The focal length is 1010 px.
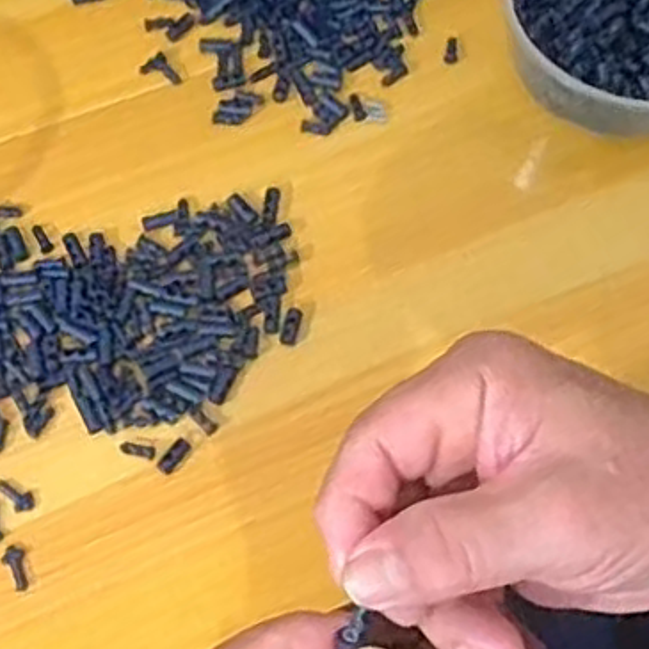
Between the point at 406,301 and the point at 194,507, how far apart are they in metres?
0.147

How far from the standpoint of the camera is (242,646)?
0.899 feet

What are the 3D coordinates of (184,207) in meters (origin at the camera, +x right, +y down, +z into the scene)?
(-0.073, -0.060, 0.523)

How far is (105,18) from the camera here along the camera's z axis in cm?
57.1

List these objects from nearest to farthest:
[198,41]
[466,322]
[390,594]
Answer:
[390,594], [466,322], [198,41]

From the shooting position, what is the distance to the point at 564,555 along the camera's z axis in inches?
10.05

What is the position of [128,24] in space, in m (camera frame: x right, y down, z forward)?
(-0.110, -0.168, 0.571)

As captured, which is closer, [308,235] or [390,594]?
[390,594]

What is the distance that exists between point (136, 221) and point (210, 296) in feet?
0.189

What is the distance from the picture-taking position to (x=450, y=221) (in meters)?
0.542

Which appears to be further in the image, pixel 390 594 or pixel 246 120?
pixel 246 120

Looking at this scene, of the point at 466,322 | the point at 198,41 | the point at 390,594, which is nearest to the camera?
the point at 390,594

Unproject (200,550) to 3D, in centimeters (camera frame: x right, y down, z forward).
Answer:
(-5.7, 10.3, 45.3)

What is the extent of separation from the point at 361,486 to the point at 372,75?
1.121ft

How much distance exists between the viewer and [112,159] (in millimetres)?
532

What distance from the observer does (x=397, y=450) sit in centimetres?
27.5

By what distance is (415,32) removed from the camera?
1.897ft

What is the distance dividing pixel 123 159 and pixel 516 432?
327mm

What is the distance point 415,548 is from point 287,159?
319 millimetres

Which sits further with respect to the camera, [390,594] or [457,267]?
[457,267]

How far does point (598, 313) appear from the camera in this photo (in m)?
0.525

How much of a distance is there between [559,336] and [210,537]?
20.2 centimetres

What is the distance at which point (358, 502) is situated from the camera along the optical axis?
0.274m
